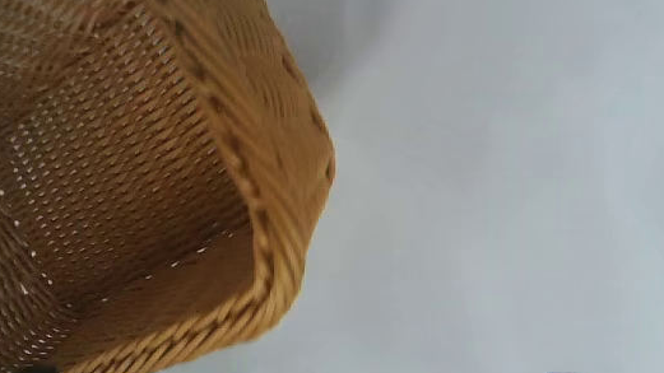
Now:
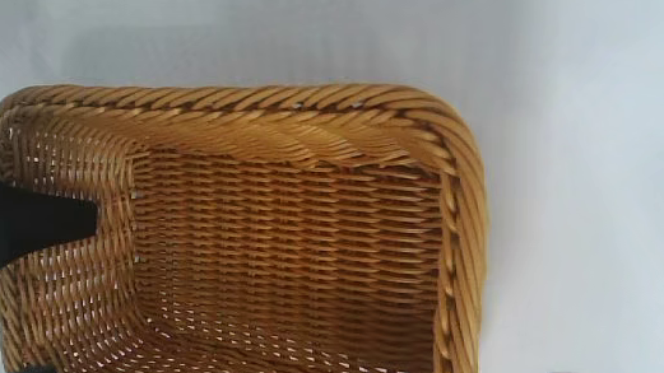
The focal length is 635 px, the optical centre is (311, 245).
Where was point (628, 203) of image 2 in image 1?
[624, 209]
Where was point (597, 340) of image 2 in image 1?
[593, 345]
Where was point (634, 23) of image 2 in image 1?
[629, 32]
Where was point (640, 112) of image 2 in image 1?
[635, 120]
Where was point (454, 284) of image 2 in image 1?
moved
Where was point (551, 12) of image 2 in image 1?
[547, 20]
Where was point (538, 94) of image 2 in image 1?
[535, 102]
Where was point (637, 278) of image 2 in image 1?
[633, 283]
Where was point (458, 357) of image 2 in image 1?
moved
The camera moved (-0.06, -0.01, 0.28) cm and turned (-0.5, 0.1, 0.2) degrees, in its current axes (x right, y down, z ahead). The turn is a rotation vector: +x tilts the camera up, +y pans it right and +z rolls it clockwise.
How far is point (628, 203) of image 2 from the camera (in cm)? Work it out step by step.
Same point in image 1: (624, 209)
Lens distortion: small
Without the rotation = (624, 209) rotated by (0.5, -0.1, -0.2) degrees = (623, 202)
Shift in x = 623 - 628 = -5 px, too small to triangulate
Estimated depth ≈ 24.9 cm
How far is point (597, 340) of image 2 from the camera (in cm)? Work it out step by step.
Same point in image 1: (593, 345)
Lens distortion: small
Without the rotation = (593, 345) rotated by (0.5, -0.1, -0.2) degrees = (592, 338)
Shift in x = 592 - 597 = -5 px, too small to triangulate
Estimated depth ≈ 26.7 cm
